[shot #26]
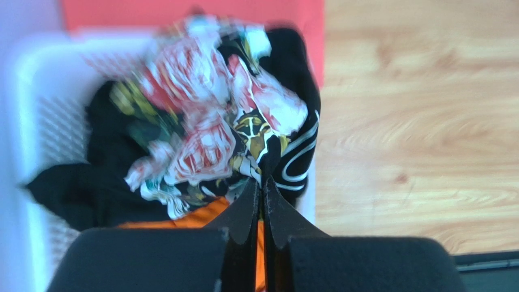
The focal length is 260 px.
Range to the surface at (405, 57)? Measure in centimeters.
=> approx. 34.9 cm
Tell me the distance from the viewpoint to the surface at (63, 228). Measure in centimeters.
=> approx. 26.3 cm
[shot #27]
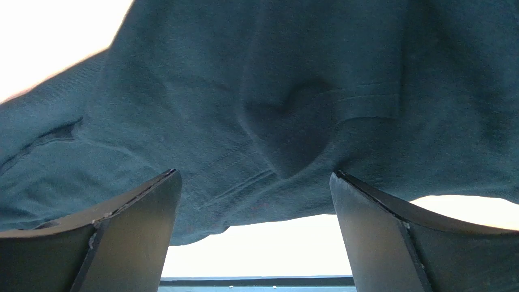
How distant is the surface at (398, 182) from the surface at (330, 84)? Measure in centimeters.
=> approx. 7.1 cm
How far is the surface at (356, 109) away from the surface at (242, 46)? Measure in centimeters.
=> approx. 6.7 cm
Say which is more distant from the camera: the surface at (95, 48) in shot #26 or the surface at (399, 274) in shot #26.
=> the surface at (95, 48) in shot #26
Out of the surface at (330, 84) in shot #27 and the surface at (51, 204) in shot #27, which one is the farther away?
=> the surface at (51, 204) in shot #27
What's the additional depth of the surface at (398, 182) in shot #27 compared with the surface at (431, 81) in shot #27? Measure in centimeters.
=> approx. 3.0 cm
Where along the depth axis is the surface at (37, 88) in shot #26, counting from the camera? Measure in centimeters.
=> approx. 24.2 cm
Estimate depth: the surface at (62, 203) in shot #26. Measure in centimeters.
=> approx. 23.3 cm
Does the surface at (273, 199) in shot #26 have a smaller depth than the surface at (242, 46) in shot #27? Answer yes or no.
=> yes
